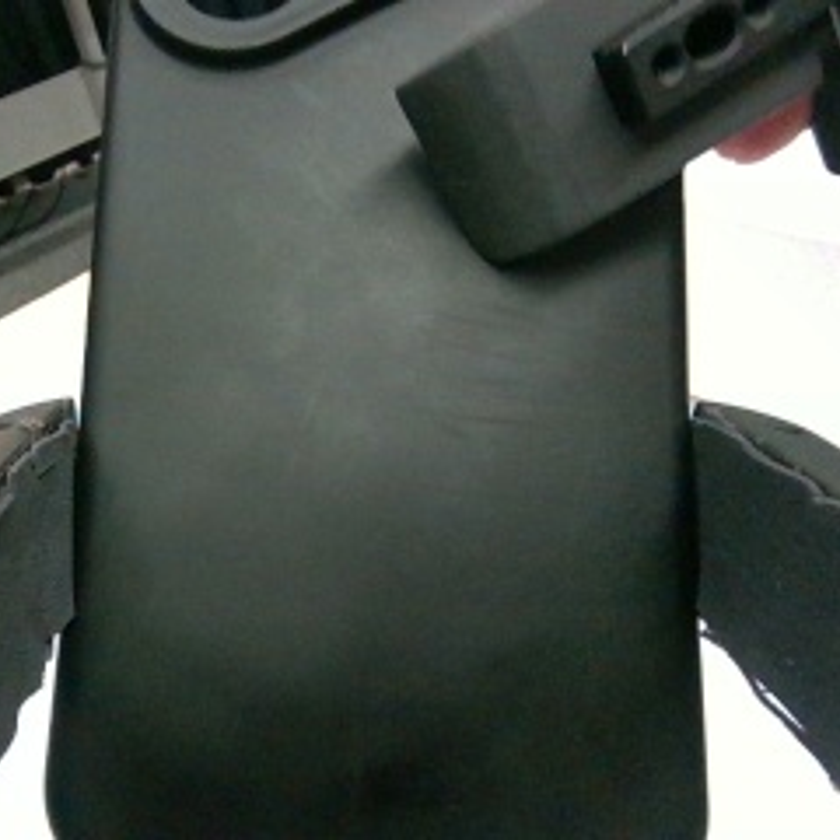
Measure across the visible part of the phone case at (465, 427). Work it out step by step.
True size ~ 7.1 cm
Edges: (84, 395), (687, 447)
Apparent size = sqrt((687 - 84)**2 + (447 - 395)**2) = 605 px
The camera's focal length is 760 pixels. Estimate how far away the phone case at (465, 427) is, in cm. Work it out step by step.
Distance = focal length * true size / apparent size = 760 * 7.1 / 605 = 8.9 cm
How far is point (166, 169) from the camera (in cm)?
9.1
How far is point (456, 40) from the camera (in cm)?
9.7
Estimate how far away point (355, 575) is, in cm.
8.6
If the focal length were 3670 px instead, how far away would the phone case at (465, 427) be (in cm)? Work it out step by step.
Distance = focal length * true size / apparent size = 3670 * 7.1 / 605 = 43.1 cm
